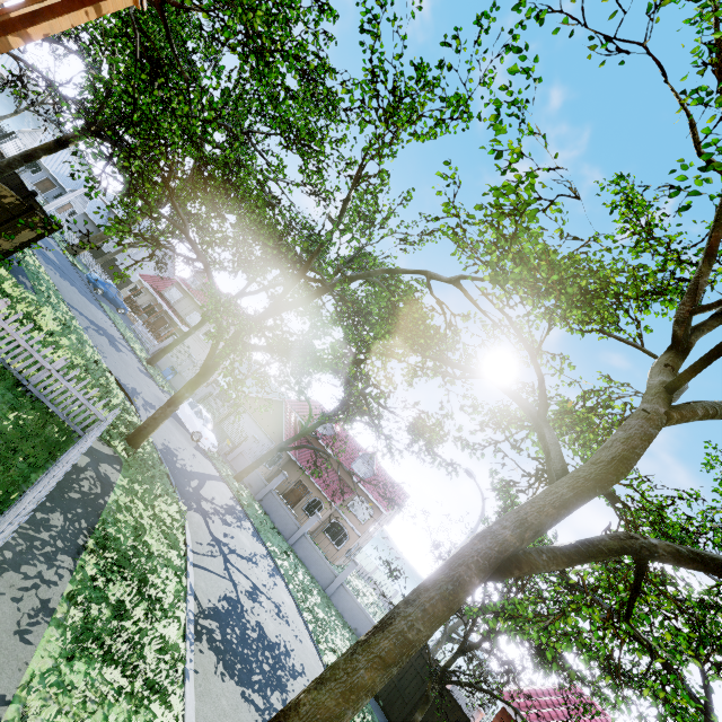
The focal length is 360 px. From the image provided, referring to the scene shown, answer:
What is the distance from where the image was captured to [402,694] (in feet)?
48.0

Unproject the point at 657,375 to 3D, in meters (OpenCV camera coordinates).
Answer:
(4.83, 0.23, 5.89)

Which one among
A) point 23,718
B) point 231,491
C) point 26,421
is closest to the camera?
point 23,718

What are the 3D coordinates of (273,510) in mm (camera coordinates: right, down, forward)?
(-5824, 9957, 24047)

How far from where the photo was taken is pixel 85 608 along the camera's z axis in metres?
5.66

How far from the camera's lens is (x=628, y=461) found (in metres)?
4.66

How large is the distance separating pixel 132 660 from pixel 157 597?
1.88 m

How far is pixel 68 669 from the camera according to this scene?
15.3ft

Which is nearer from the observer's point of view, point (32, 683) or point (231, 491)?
point (32, 683)

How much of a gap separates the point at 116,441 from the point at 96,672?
7705 mm

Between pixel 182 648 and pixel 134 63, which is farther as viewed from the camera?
pixel 134 63

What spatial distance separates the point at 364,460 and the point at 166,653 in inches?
1159

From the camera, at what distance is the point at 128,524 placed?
8523 millimetres

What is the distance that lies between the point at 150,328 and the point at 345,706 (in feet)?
128

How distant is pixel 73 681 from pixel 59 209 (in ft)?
200

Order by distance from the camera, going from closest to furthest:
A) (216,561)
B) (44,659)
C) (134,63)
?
1. (44,659)
2. (134,63)
3. (216,561)

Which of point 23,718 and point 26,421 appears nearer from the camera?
point 23,718

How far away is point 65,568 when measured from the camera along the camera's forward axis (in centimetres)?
589

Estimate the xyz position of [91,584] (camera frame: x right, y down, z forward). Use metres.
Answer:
(-4.57, 3.81, 6.14)

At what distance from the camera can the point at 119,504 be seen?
28.6 ft

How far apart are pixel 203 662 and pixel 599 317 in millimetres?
12085

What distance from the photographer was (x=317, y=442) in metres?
36.6

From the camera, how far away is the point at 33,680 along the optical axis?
4.20m
